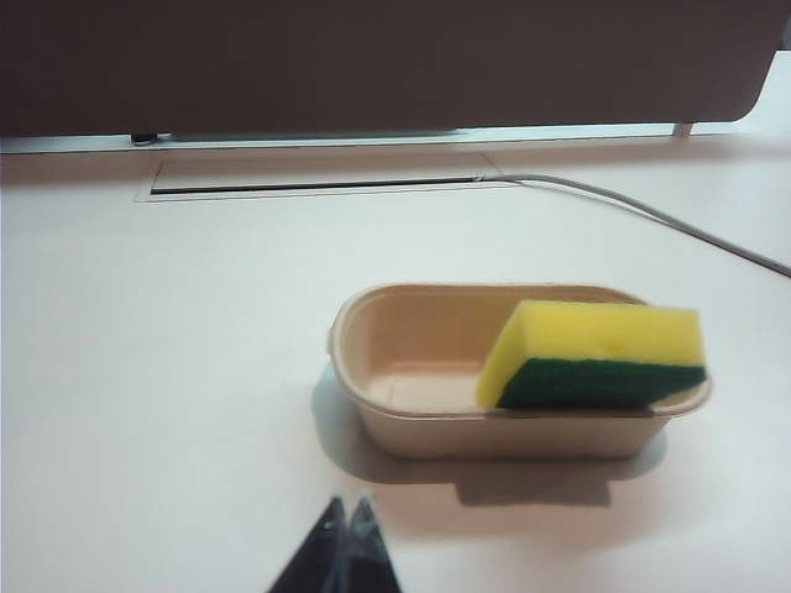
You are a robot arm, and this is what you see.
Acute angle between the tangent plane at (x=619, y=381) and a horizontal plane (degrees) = 64
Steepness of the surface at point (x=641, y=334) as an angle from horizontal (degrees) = 34
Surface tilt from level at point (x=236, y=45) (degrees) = 81
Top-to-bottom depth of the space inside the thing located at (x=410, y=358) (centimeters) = 4.8
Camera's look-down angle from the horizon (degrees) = 33
